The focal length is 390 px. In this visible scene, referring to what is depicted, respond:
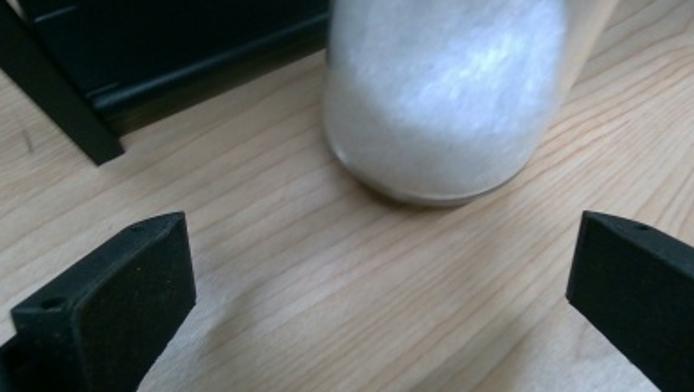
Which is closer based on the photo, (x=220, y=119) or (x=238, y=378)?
(x=238, y=378)

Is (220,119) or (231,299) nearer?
(231,299)

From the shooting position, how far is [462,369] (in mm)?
92

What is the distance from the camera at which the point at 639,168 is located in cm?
12.3

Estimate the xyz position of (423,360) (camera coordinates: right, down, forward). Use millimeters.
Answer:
(18, 39, 92)

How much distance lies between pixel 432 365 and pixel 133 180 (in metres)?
0.10

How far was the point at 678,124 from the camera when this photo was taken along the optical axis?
13.3cm

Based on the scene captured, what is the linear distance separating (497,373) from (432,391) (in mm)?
16

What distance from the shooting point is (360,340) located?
94mm

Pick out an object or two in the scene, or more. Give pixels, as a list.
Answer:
- white jar (446, 96)

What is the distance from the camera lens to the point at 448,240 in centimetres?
10.8

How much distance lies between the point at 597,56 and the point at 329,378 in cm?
15.0

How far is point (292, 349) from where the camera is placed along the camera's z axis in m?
0.09

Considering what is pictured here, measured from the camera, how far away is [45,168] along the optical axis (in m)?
0.11

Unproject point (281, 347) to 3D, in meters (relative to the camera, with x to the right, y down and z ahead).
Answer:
(-0.016, 0.036, 0.092)

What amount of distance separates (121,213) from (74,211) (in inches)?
0.50

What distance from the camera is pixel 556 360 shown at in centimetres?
9.3

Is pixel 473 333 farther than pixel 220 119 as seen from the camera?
No
